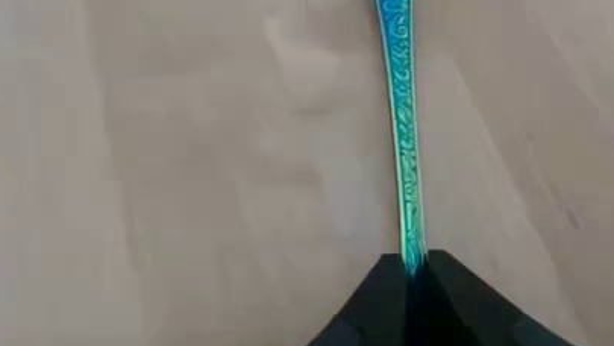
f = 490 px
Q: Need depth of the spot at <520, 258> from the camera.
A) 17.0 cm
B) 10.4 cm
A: B)
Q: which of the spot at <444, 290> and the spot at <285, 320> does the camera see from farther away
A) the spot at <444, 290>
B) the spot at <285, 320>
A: B)
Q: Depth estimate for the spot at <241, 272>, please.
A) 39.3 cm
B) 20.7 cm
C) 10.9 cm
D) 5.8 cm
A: C)
